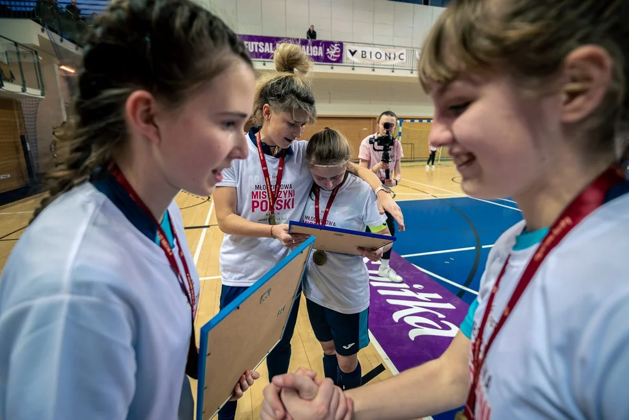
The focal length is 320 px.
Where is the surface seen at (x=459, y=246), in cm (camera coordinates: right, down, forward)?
(209, 53, 468)

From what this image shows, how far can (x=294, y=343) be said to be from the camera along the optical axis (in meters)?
2.74

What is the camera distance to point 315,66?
1315cm

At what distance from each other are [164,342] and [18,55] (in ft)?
38.3

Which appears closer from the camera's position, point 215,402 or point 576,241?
point 576,241

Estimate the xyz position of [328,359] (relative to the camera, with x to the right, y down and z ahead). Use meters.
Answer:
(0.09, 0.98, 2.12)

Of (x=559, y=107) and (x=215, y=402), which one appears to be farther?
(x=215, y=402)

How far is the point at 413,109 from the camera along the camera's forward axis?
1645 cm

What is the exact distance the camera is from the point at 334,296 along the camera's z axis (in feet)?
6.23

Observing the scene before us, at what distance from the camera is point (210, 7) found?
80cm

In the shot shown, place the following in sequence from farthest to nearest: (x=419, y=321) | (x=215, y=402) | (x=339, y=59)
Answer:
1. (x=339, y=59)
2. (x=419, y=321)
3. (x=215, y=402)

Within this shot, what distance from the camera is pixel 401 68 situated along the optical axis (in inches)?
570

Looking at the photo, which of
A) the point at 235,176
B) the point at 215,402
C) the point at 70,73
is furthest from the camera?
the point at 235,176

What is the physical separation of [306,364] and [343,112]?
47.1ft

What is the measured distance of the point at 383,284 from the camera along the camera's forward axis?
140 inches

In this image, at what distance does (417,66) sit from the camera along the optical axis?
660 mm

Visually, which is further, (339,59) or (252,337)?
(339,59)

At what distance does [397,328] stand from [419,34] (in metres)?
15.8

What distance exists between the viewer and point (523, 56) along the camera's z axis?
0.52 m

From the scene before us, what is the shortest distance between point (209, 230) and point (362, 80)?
40.2 feet

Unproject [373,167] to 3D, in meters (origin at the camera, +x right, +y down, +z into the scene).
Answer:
(0.75, -0.54, 4.09)

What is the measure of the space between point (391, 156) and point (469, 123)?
3688 mm

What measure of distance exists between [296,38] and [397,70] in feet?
15.1
